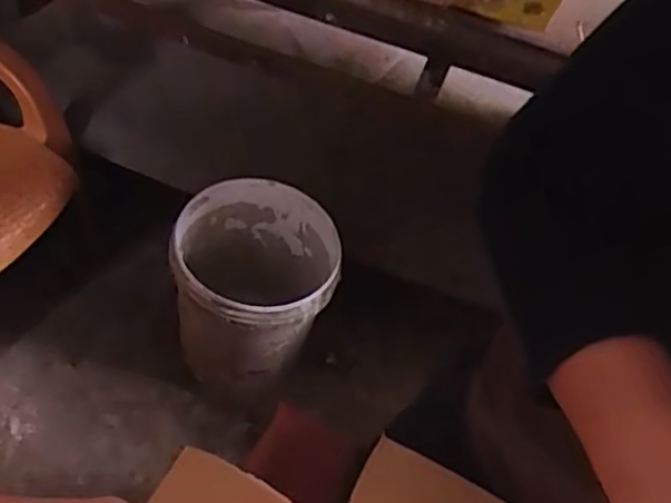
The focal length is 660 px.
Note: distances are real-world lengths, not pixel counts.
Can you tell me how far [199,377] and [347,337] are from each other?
31.3 centimetres

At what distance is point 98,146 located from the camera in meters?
1.474

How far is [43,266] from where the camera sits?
1.356 meters

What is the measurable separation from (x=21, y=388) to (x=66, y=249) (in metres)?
0.305

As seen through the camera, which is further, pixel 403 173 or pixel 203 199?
pixel 403 173

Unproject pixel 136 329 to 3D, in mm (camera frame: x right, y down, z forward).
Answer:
(-422, 166, 1356)

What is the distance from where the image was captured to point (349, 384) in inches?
53.65

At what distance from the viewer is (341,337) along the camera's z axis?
4.510 feet

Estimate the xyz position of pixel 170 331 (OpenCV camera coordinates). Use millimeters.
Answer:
(-347, 168, 1359)

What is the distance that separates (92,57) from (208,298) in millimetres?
696

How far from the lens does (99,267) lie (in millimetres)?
1371

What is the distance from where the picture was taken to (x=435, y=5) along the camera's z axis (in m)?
0.967

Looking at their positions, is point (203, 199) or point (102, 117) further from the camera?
point (102, 117)

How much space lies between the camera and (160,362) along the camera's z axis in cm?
132.3

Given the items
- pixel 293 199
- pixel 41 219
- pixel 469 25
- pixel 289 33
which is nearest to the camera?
pixel 469 25

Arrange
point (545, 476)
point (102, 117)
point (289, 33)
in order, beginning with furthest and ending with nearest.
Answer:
point (289, 33), point (102, 117), point (545, 476)

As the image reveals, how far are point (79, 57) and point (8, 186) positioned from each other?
40.6 centimetres

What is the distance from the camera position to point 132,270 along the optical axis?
1376 millimetres

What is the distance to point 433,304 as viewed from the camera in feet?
4.316

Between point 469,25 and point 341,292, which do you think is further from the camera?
point 341,292

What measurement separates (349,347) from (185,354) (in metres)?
0.337

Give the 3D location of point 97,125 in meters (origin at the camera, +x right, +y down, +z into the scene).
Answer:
(-0.537, -0.285, 1.450)

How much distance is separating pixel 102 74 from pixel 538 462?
1.300m
